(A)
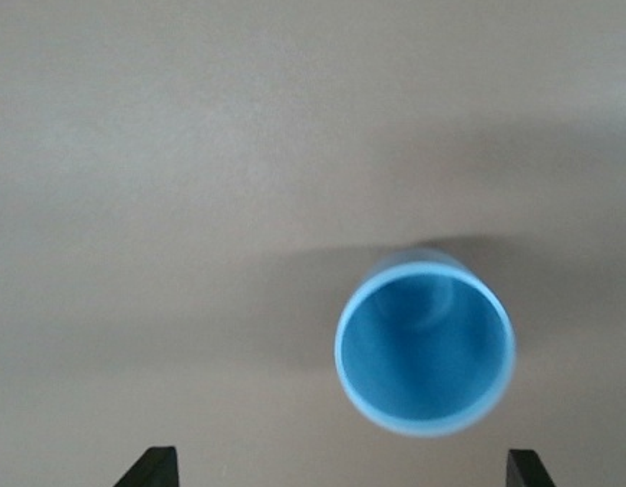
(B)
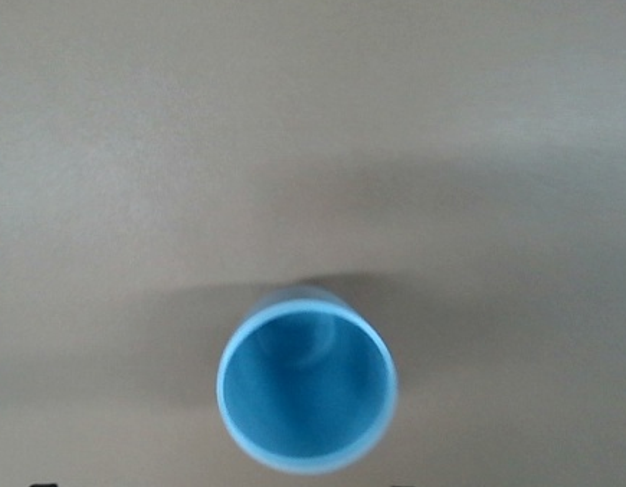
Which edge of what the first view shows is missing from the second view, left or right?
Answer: left
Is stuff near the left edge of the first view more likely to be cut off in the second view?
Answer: yes
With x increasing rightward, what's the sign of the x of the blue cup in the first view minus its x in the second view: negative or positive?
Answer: positive
